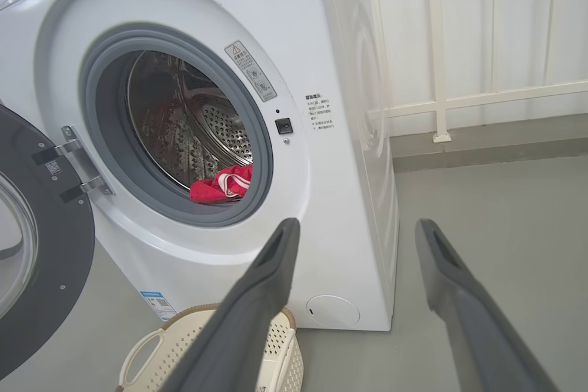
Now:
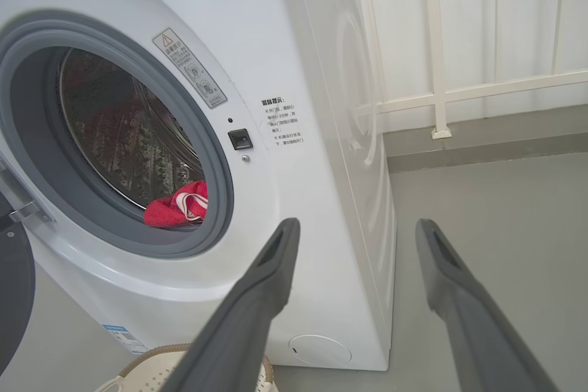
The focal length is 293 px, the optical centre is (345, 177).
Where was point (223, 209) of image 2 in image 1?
[263, 183]
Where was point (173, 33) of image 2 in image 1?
[241, 44]
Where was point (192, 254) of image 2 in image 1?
[232, 222]
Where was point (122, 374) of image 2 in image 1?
[163, 327]
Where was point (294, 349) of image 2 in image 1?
[310, 310]
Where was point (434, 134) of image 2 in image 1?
[435, 139]
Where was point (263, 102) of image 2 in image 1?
[306, 97]
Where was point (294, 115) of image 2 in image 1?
[328, 107]
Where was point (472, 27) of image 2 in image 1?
[471, 42]
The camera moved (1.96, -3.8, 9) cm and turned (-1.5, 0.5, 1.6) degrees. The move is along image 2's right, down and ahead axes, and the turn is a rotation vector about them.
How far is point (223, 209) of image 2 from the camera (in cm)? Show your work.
In image 1: (263, 183)
Lens distortion: small
With the camera's turn undone = (263, 183) rotated by (1.5, -0.5, -1.6) degrees = (260, 178)
Shift in x = 260 - 223 = 37 px
Pixels from centre = 260 - 345 = -85 px
Depth = (focal length * move right - pixels from centre * move ahead) / shift = (293 * 1.96 - (-85) * 9) / 37 = (574.28 - (-765)) / 37 = 1339.28 / 37 = 36.2 cm
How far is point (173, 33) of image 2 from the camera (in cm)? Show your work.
In image 1: (241, 44)
Lens distortion: small
With the camera's turn undone = (241, 44) rotated by (1.5, -0.5, -1.6) degrees = (233, 37)
Shift in x = 233 - 173 = 60 px
Pixels from centre = 233 - 345 = -112 px
Depth = (focal length * move right - pixels from centre * move ahead) / shift = (293 * 1.96 - (-112) * 9) / 60 = (574.28 - (-1008)) / 60 = 1582.28 / 60 = 26.4 cm
